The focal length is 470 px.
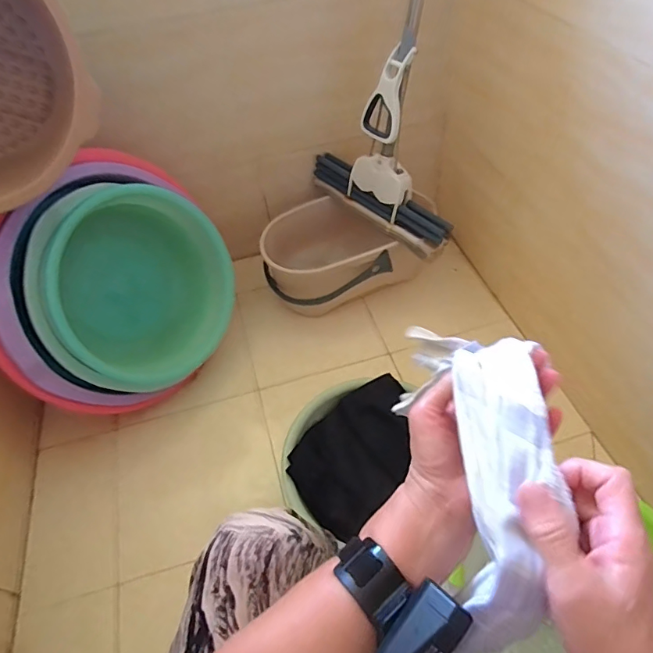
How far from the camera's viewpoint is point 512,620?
0.960 feet

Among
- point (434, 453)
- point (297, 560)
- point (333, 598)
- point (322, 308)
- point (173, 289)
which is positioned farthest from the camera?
point (322, 308)

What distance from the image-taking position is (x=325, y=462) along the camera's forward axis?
79.1 cm

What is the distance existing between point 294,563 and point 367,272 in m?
0.692

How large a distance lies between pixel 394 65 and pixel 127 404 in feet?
2.602

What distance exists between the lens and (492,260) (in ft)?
3.564

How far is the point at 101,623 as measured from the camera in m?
0.736

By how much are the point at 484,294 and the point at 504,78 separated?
17.91 inches

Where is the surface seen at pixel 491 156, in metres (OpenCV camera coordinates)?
(0.356, -0.366, 1.007)

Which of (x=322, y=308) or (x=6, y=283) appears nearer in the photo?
(x=6, y=283)

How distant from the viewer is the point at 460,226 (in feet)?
3.934

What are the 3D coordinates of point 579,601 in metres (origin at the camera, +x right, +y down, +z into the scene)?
(0.135, 0.146, 0.249)

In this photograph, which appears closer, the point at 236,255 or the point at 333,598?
the point at 333,598

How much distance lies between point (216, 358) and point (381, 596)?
76.5 cm

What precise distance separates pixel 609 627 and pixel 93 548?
809mm

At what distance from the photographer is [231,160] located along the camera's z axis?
1.076 m

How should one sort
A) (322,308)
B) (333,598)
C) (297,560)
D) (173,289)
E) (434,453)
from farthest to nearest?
(322,308), (173,289), (297,560), (434,453), (333,598)

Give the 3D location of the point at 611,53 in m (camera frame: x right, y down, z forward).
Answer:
(0.381, -0.366, 0.626)

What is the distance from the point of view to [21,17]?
0.728 meters

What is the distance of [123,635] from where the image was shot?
73.6 centimetres

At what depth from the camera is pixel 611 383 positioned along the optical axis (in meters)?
0.784

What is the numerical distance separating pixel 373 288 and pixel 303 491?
54.5 cm
